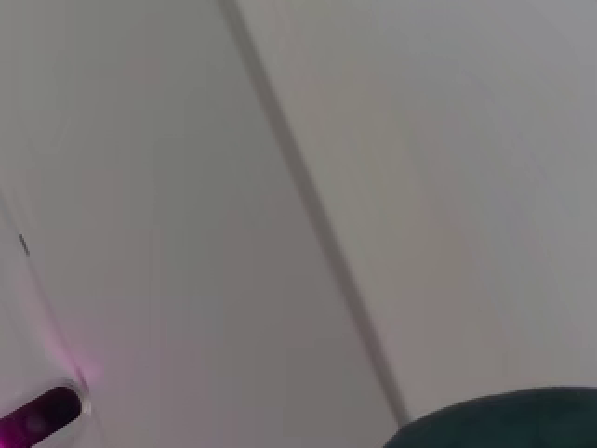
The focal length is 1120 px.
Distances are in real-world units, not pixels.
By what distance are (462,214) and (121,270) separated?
1.793ft

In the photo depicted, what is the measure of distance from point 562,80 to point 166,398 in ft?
2.59

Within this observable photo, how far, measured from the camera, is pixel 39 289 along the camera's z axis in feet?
4.59

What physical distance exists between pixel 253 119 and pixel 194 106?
0.08 meters

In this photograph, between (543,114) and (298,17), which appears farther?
(298,17)

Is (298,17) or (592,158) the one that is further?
(298,17)

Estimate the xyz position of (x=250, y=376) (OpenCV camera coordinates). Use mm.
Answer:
(-60, 191, 1416)

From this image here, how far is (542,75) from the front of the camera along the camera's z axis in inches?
31.26

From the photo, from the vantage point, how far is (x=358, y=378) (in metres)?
1.43

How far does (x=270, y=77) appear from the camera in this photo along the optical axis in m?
1.37

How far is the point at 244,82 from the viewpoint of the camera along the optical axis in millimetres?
1431

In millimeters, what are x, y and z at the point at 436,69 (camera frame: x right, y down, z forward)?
(116, -131, 944)

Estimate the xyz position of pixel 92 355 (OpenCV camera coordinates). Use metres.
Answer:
(-0.252, 0.162, 1.401)

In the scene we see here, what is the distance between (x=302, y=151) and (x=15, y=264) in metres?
0.38

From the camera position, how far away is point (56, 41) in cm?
141.4

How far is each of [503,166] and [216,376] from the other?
0.62 meters

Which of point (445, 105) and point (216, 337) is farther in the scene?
point (216, 337)

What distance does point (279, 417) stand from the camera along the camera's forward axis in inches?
55.80

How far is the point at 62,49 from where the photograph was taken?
1414 millimetres

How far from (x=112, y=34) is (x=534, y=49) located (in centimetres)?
75.6

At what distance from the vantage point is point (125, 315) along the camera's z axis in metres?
1.41
